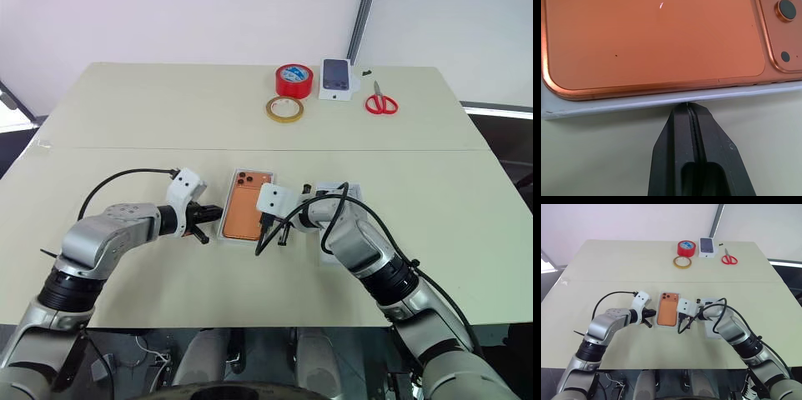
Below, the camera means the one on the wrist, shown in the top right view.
Operator: For this image, determine the depth of the white box at pixel (665, 100). Give it in m. Digits only.
Robot: 0.087
Operator: what is distance of the phone at pixel (652, 39) to the camera
Give it in m. Digits only.
Robot: 0.087
Operator: Checking: how far is the phone at pixel (652, 39) from the table at pixel (589, 164)? Give it in m. Digits only.
Robot: 0.071
Operator: Along the viewing direction, how far away is the table at pixel (589, 164)? Give it in m. Digits only.
Robot: 0.091
Operator: Please verify whether the lens is less than 0.04 metres from the point at (673, 113).
Robot: No
Operator: The point at (557, 85) is how far from the camera? Give it in m. Digits only.
Robot: 0.074
Operator: From the camera, how far is the point at (552, 131)? Give it in m. Digits only.
Robot: 0.090
